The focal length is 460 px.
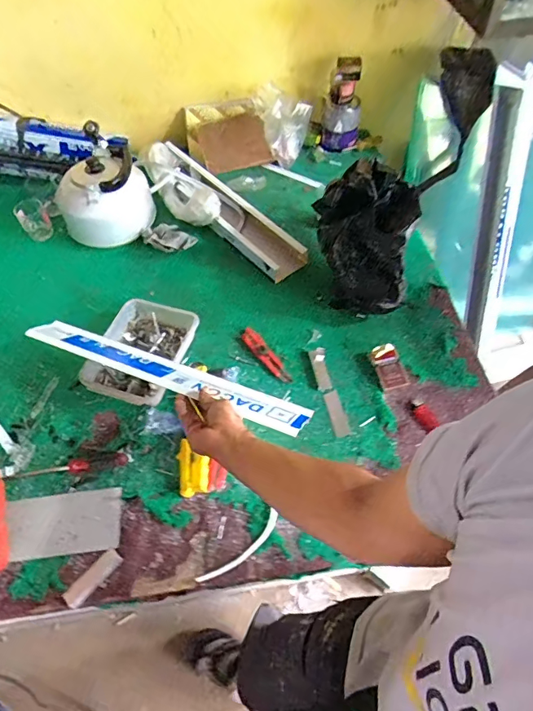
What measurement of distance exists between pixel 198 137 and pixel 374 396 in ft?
2.958

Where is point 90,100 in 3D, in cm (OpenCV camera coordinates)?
(-50.6, -73.4, 133.7)

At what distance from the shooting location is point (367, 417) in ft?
2.863

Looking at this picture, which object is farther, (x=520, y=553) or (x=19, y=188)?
(x=19, y=188)

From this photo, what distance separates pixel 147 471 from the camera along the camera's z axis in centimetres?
81.6

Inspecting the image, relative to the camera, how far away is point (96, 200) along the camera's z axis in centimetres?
105.4

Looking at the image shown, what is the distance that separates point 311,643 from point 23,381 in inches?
28.44

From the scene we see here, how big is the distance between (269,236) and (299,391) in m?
0.432

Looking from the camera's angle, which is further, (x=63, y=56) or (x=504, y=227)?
(x=504, y=227)

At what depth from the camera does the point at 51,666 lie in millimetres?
1146

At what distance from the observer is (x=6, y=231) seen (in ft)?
3.938

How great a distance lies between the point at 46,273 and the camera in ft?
3.644

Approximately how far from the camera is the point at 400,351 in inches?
37.37

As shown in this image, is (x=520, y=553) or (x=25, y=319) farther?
(x=25, y=319)

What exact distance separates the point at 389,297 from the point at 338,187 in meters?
0.245

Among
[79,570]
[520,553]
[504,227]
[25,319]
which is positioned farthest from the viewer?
[504,227]

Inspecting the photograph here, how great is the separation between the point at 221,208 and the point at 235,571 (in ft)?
2.734

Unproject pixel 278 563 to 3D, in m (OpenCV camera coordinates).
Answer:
(0.019, 0.327, 0.729)

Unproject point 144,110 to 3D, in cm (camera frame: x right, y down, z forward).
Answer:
(-37.1, -74.5, 141.2)

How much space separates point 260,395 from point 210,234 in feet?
1.829

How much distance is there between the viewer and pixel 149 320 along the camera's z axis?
39.15 inches

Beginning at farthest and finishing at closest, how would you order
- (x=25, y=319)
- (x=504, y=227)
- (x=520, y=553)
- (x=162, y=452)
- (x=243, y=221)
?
(x=504, y=227) > (x=243, y=221) > (x=25, y=319) > (x=162, y=452) > (x=520, y=553)

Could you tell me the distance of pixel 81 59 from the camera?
1.229 m
